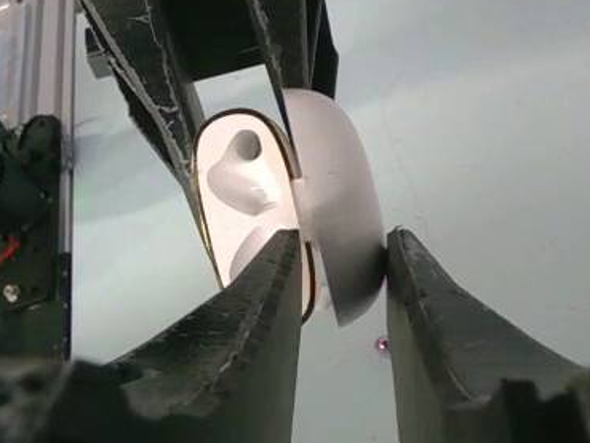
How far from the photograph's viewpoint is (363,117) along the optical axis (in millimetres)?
582

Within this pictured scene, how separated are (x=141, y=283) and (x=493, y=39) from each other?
1.192 feet

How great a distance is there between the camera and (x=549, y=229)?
48.7cm

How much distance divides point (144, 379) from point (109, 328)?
0.538m

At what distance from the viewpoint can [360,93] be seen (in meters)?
0.594

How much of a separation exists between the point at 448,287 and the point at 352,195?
1.62 inches

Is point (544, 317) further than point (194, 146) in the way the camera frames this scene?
Yes

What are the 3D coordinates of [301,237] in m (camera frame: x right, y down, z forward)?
(0.002, 0.003, 0.145)

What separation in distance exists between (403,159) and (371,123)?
46 millimetres

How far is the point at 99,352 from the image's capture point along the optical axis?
583 millimetres

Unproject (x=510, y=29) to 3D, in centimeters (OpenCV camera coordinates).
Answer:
(18.5, -16.4, 56.5)

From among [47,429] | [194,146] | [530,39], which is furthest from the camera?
[530,39]

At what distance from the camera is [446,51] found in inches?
22.81

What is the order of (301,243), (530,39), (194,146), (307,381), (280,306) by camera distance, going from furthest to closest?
1. (530,39)
2. (307,381)
3. (194,146)
4. (301,243)
5. (280,306)

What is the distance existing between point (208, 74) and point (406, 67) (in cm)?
38.5

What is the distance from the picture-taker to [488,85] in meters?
0.551

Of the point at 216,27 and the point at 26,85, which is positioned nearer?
the point at 216,27

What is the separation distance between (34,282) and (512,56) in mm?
456

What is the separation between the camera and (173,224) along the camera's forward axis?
1.995 feet

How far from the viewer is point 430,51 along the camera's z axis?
0.584 meters

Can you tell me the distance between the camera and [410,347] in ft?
0.328

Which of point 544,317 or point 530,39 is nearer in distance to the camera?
point 544,317

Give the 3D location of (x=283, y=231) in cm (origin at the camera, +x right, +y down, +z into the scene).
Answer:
(-0.2, 0.2, 14.2)
